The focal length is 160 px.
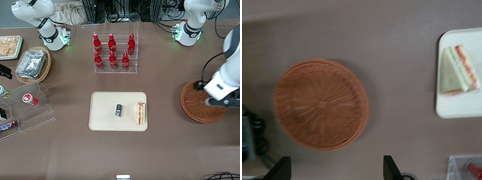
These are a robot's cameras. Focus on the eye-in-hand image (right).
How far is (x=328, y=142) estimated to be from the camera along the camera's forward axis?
1.735ft

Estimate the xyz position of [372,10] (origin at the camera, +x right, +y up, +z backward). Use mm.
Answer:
(30, 230, -468)

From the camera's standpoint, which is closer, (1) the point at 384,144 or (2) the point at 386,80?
(2) the point at 386,80

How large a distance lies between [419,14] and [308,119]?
0.475 metres

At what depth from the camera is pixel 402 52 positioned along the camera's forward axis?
49.1cm

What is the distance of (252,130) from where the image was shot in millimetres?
503

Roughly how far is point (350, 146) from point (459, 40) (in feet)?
1.598

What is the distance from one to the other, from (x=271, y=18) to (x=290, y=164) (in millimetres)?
486

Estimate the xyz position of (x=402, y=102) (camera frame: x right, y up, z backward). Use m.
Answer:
(0.133, -0.042, -0.525)

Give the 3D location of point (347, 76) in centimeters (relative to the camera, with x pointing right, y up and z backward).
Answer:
(-4.2, 3.8, -47.0)

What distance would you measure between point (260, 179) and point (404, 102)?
0.468 meters

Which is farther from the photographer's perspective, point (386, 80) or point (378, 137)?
point (378, 137)

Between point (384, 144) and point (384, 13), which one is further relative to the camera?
point (384, 144)

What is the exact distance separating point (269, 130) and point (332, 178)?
294 mm

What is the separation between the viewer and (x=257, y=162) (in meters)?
0.606

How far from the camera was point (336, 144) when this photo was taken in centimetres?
51.8

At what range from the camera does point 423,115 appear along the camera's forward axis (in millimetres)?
532

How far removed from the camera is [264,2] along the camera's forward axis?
0.476m

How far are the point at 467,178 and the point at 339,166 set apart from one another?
47.0 cm

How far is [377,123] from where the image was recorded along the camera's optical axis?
21.47 inches

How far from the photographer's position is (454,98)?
51.3cm
